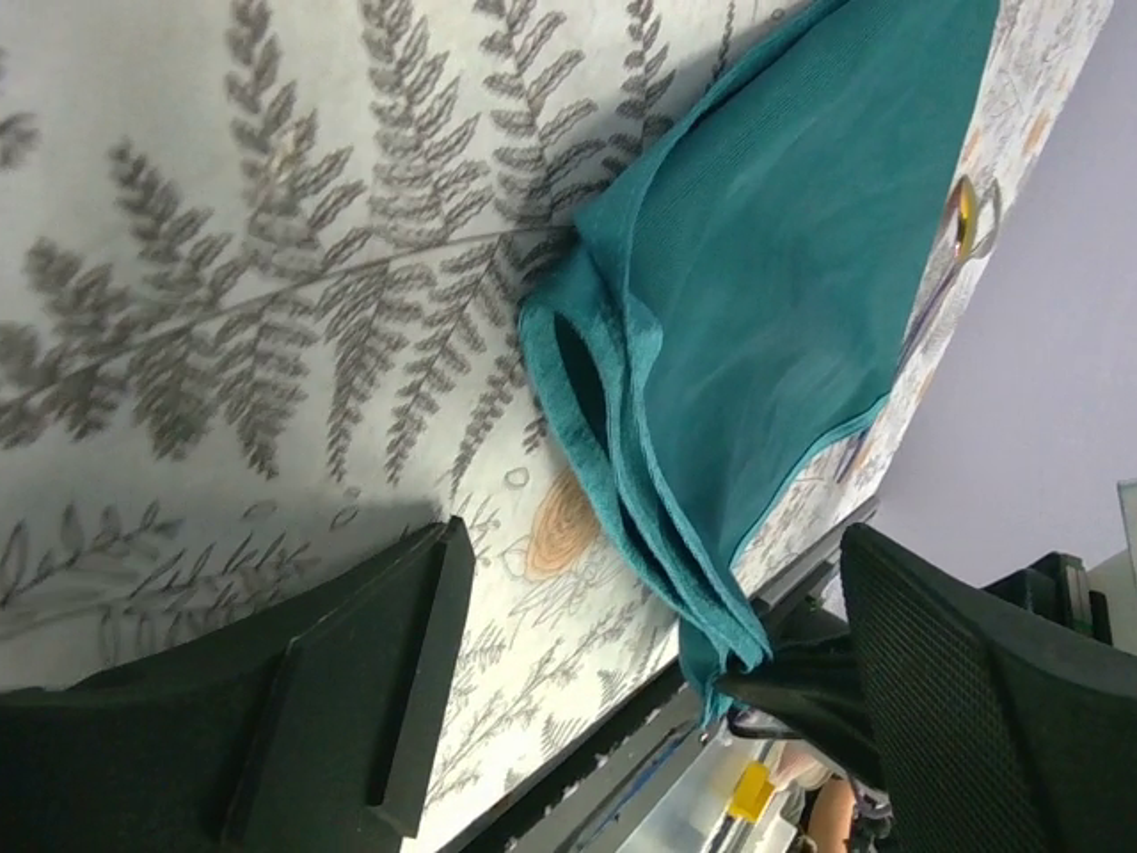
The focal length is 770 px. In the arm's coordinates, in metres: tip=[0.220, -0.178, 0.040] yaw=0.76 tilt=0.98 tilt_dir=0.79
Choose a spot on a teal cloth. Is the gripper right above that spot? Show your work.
Teal cloth: pixel (715, 318)
Spot straight below the gripper: (518, 457)
Offset right in the image ≈ 0.071 m
Offset up in the image ≈ -0.008 m, ignoring height (the point only appears above the landing spot because of the viewpoint)
Image right, in the arm's axes = (cos(yaw), sin(yaw)) = (cos(0.76), sin(0.76)) = (0.725, 0.689)
Image up, in the arm's axes = (-sin(yaw), cos(yaw)) = (-0.689, 0.725)
Move = offset right × image right + offset up × image up = 0.071 × (0.725, 0.689) + (-0.008) × (-0.689, 0.725) = (0.057, 0.043) m
Target = tip + move = (0.220, -0.178) + (0.057, 0.043) = (0.277, -0.135) m
Distance to move = √(0.057² + 0.043²) = 0.071 m
Lined up (within 0.02 m)? 0.071 ≥ 0.02, so no
